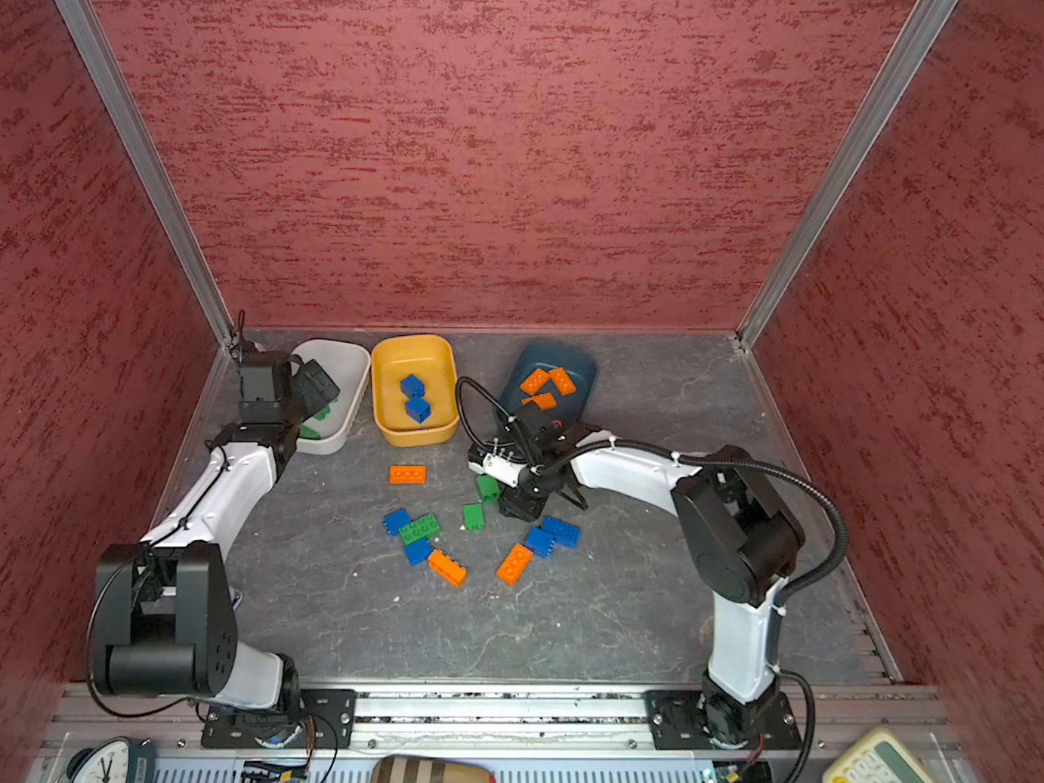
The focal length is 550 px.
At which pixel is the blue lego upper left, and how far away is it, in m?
(412, 386), 1.117 m
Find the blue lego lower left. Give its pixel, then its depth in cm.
(418, 552), 90.8 cm
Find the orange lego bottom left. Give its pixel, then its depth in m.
(449, 568), 0.870 m
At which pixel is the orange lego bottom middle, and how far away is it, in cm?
(511, 571), 88.8 cm
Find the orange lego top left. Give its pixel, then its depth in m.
(397, 474), 0.996 m
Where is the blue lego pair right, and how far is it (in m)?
(541, 541), 0.909 m
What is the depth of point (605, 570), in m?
0.898
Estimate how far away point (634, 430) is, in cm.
110.0
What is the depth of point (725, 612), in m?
0.589
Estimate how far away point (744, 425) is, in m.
1.089
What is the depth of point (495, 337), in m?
1.239
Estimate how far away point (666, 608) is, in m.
0.862
